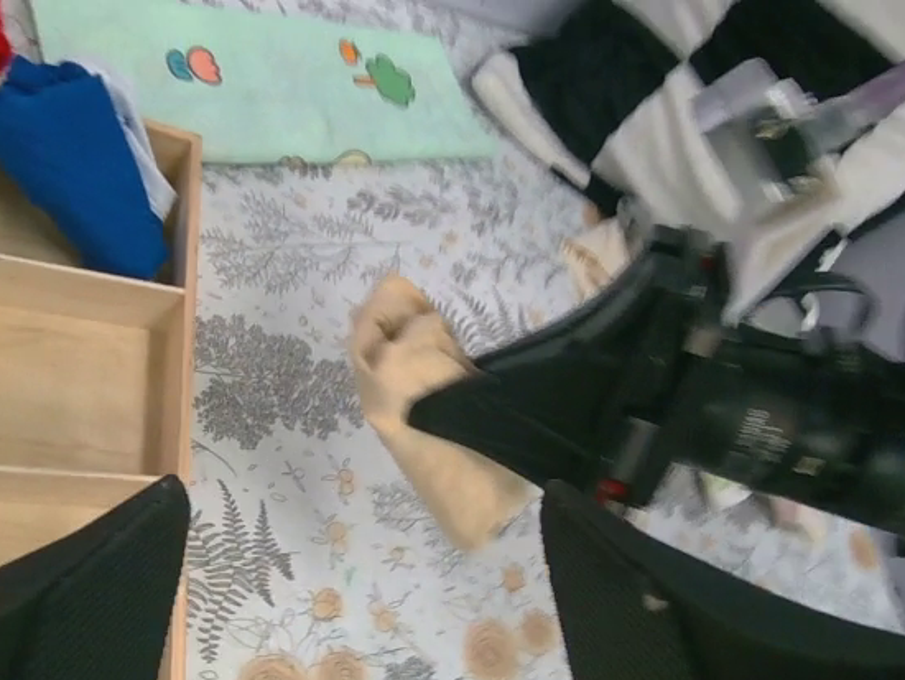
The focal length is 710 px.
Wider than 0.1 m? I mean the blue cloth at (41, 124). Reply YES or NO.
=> NO.
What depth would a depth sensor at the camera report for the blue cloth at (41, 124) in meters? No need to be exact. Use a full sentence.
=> The camera sees the blue cloth at (41, 124) at a depth of 0.35 m.
